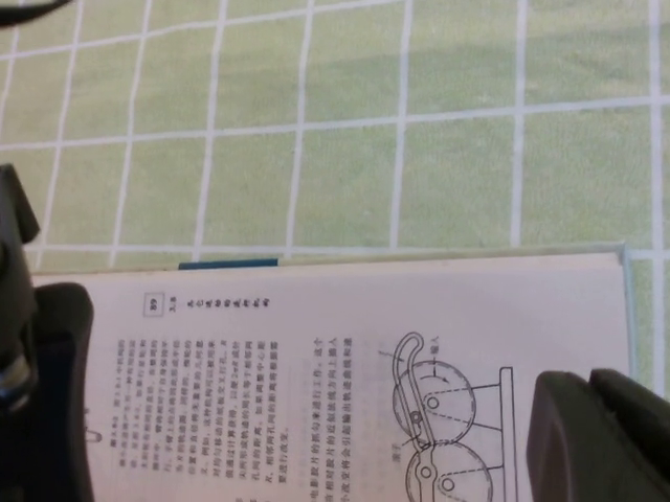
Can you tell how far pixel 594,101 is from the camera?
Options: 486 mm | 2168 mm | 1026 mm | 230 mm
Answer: 230 mm
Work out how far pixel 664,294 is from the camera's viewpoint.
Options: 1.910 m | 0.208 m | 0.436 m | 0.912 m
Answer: 0.208 m
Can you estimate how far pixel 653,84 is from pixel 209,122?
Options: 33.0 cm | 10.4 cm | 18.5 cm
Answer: 18.5 cm
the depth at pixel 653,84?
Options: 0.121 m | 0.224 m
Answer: 0.224 m
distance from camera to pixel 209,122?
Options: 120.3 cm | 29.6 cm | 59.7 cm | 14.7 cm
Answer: 29.6 cm
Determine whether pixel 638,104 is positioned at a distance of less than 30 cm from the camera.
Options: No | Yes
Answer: Yes
